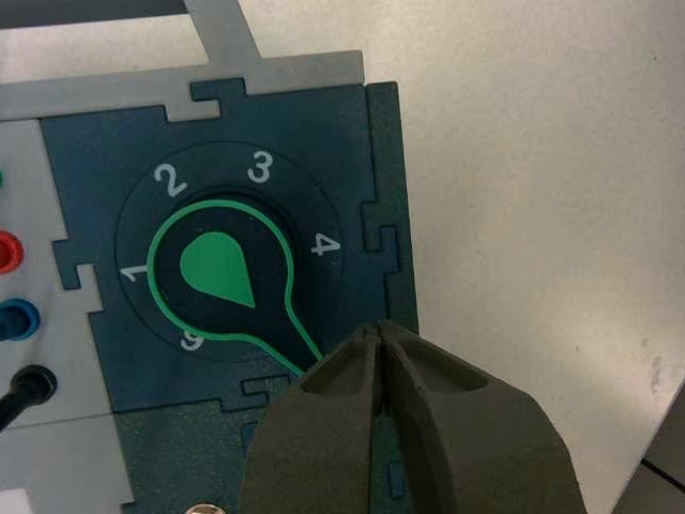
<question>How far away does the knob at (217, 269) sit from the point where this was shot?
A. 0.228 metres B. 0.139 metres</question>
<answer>B.</answer>
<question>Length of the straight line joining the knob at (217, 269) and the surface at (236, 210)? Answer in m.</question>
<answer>0.018 metres.</answer>
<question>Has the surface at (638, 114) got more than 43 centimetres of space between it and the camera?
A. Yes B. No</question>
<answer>B.</answer>
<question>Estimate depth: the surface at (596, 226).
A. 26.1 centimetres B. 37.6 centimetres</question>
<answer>A.</answer>
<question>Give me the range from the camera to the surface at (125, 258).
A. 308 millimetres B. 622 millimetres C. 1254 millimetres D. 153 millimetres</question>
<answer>D.</answer>
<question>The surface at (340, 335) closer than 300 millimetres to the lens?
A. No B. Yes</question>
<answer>B.</answer>
